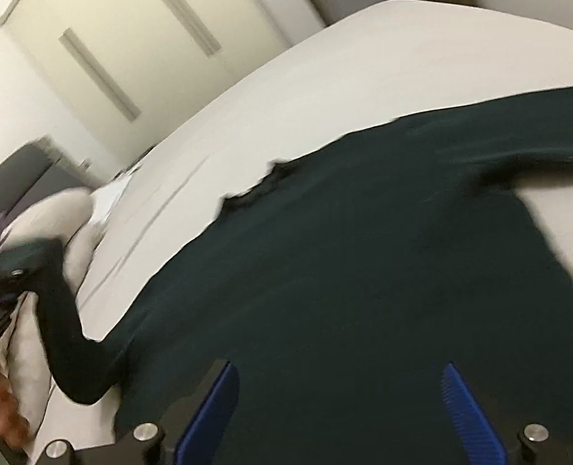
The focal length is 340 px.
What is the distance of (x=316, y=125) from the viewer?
539mm

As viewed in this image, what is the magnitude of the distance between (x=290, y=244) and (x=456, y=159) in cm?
17.6

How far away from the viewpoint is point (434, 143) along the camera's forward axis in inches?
11.77

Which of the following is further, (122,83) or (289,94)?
(122,83)

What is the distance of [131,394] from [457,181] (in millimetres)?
414

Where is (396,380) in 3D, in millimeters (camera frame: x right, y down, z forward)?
(64, 88, 182)

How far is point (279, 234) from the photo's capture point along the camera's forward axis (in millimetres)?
366

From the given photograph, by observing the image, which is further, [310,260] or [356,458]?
[310,260]

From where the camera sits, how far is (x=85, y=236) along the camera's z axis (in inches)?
40.94

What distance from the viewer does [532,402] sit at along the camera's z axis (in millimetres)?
122

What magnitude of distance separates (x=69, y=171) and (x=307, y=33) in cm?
203.6

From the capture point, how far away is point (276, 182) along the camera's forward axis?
464 millimetres

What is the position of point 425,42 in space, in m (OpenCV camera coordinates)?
(0.252, -0.381, 0.557)

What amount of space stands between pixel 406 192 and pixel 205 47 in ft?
7.719

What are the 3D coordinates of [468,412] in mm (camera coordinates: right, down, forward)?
(51, 52, 79)

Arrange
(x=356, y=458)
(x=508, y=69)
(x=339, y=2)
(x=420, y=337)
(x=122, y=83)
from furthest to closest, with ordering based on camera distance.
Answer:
1. (x=339, y=2)
2. (x=122, y=83)
3. (x=508, y=69)
4. (x=420, y=337)
5. (x=356, y=458)

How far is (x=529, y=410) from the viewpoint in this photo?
120 millimetres

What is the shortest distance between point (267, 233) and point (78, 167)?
6.990 feet

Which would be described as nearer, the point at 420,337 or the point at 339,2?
the point at 420,337

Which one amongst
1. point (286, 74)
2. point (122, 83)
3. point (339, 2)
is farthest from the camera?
point (339, 2)

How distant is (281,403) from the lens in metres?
0.218

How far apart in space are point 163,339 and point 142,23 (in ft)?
7.926

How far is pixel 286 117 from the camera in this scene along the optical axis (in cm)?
67.5
